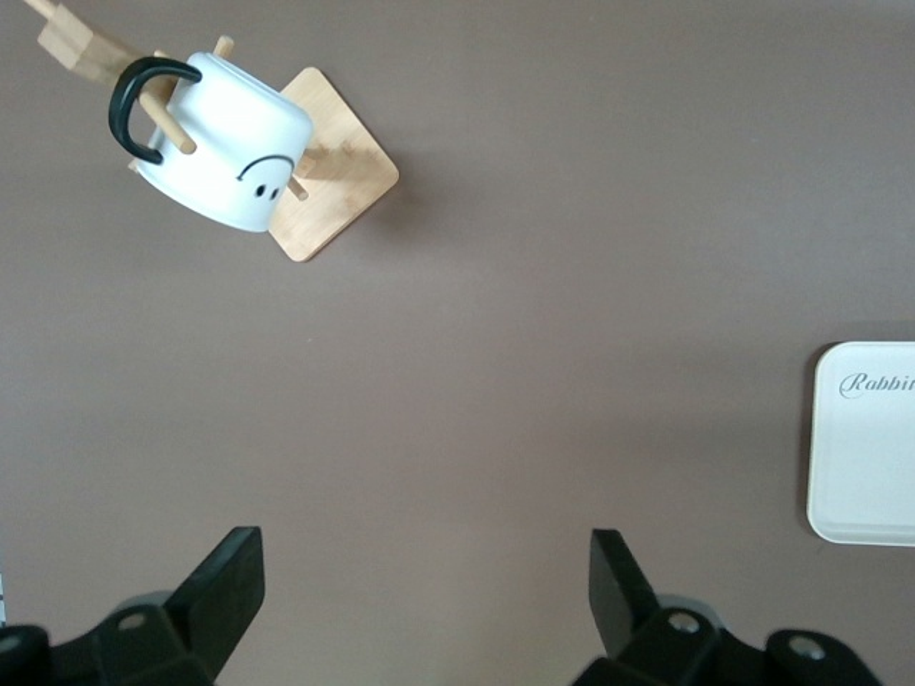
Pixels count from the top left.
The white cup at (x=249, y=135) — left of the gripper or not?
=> yes
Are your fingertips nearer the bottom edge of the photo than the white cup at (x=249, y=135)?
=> yes
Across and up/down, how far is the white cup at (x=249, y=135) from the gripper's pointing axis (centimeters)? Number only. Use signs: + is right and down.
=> -12.5, -18.1
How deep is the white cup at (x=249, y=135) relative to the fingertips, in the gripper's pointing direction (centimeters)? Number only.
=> 20.2
